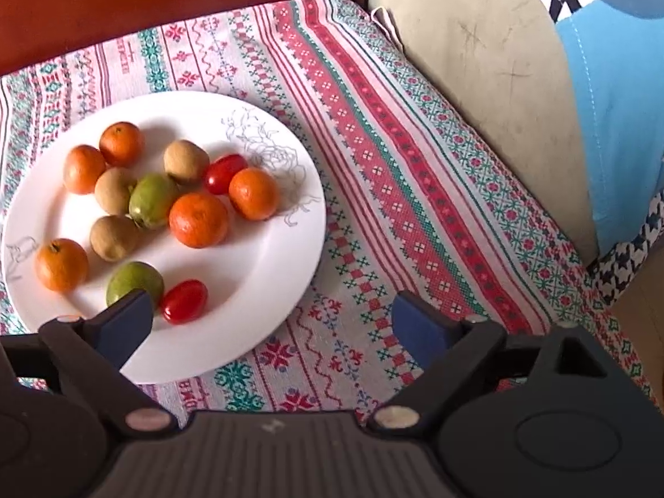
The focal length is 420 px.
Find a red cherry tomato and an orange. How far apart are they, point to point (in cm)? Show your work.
Red cherry tomato: at (184, 302), depth ~ 20.7 cm
Orange: at (197, 217), depth ~ 22.5 cm
Offset in the image plane ~ 4.2 cm
Depth offset = 22.5 - 20.7 = 1.8 cm
Total distance = sqrt(offset in the image plane**2 + depth offset**2) = sqrt(4.2**2 + 1.8**2) = 4.6 cm
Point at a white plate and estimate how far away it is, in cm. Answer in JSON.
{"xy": [260, 271], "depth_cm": 22.9}
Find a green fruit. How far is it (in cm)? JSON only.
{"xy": [134, 274], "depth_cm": 20.2}
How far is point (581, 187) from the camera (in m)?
0.208
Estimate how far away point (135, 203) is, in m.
0.235
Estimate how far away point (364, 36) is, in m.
0.351
